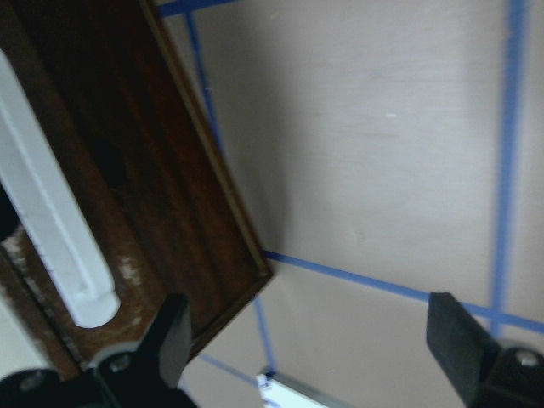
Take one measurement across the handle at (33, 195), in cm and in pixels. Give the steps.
Physical size ≈ 3.6 cm
Edge pixels: (12, 206), (65, 180)
Size in pixels = √((65 − 12)² + (206 − 180)²) = 59 px
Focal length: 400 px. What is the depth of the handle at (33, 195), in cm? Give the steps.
Depth = focal length × physical size / size in pixels = 400 × 3.6 / 59 = 24.4 cm
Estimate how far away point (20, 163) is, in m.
0.228
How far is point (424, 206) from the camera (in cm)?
28.5
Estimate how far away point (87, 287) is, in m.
0.251
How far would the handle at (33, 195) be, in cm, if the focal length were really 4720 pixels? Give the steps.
Depth = focal length × physical size / size in pixels = 4720 × 3.6 / 59 = 288.0 cm
